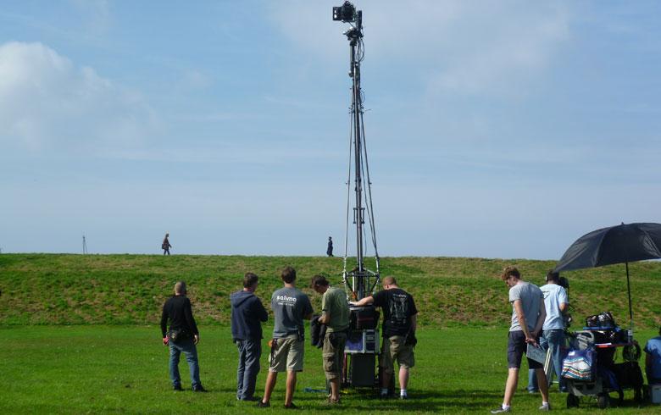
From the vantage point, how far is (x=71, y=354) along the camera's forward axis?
21234mm

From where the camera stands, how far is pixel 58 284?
39438mm

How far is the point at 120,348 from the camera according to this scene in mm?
23297

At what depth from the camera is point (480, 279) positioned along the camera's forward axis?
42656 millimetres

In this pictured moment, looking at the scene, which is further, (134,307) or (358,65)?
(134,307)

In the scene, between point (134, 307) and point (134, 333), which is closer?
point (134, 333)

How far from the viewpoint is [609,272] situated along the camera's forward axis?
46.6 m

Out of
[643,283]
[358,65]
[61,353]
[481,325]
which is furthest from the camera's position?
[643,283]

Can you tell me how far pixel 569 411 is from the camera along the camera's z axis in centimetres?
1145

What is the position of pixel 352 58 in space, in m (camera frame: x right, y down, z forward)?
(0.39, -2.67, 14.48)

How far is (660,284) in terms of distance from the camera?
42.4m

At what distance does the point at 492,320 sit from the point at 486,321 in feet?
1.04

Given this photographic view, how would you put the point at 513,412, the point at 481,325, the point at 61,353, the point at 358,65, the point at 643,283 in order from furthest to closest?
the point at 643,283 → the point at 481,325 → the point at 61,353 → the point at 358,65 → the point at 513,412

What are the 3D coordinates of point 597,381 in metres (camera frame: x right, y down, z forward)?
(3.90, 2.54, 11.75)

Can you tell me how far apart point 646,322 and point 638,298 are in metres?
3.54

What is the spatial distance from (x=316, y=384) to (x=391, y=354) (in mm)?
2765

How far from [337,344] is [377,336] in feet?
3.87

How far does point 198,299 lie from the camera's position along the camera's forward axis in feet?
124

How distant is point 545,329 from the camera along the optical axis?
13078mm

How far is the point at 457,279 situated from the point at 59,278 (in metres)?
20.3

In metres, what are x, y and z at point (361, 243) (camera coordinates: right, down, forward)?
(0.54, 0.63, 14.16)

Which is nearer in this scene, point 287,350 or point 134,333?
point 287,350

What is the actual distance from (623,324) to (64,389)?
27.5m
